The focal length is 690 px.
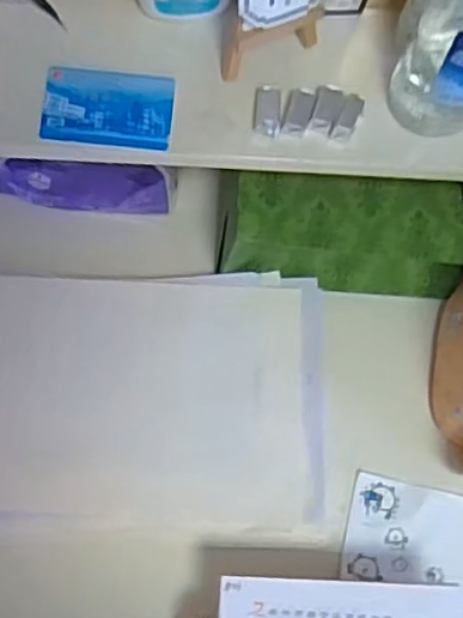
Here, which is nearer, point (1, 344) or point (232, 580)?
point (232, 580)

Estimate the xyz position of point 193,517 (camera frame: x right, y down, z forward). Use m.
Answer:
(-0.029, 0.166, 0.532)

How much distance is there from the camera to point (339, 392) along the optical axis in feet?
1.885

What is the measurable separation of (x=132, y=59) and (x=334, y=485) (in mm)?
343

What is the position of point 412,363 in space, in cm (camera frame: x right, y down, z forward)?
(14.8, 4.8, 60.1)

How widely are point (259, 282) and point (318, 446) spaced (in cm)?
14.5

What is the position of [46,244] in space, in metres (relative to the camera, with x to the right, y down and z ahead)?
(-0.166, -0.056, 0.619)

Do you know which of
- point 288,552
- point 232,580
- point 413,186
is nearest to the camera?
point 232,580

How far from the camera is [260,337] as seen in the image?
0.582 meters

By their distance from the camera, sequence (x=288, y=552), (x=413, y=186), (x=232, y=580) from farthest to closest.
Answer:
(x=413, y=186) → (x=288, y=552) → (x=232, y=580)

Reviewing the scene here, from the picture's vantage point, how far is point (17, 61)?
0.478m

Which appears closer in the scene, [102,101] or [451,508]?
[102,101]

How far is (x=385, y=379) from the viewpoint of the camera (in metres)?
0.592

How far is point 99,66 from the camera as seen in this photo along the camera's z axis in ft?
1.601

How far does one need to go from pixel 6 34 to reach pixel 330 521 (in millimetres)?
421

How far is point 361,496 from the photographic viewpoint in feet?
1.824

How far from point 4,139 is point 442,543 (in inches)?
17.45

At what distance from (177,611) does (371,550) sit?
161mm

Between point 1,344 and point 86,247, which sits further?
point 86,247

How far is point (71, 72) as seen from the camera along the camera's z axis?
19.06 inches

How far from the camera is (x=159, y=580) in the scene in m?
0.517

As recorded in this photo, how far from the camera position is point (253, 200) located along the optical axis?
0.548 meters

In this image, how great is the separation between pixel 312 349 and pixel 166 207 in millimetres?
169
